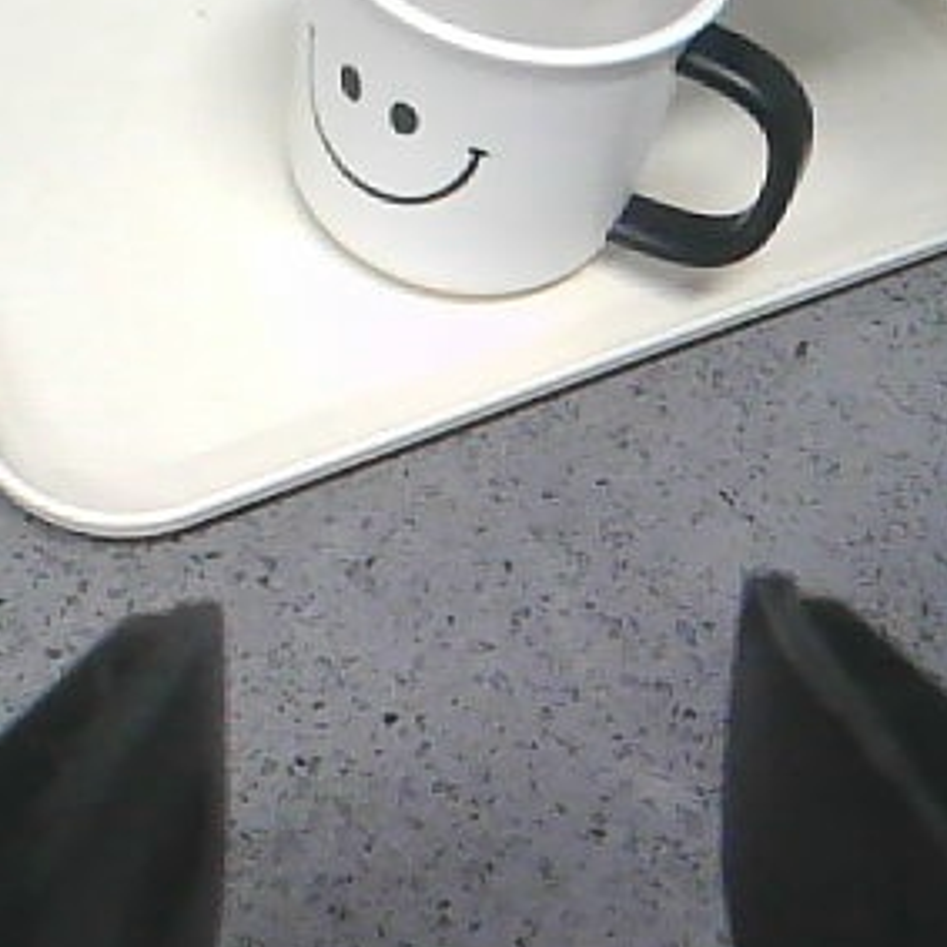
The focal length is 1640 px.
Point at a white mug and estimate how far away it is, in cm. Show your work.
Location: (496, 65)
Endpoints: (303, 21), (763, 50)
Apparent size = √((763 − 303)² + (50 − 21)²) = 461 px
Actual size ≈ 9.9 cm
Depth = focal length × actual size / apparent size = 1640 × 9.9 / 461 = 35.2 cm
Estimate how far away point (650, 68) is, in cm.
33.6
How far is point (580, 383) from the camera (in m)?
0.390
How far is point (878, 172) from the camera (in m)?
0.449
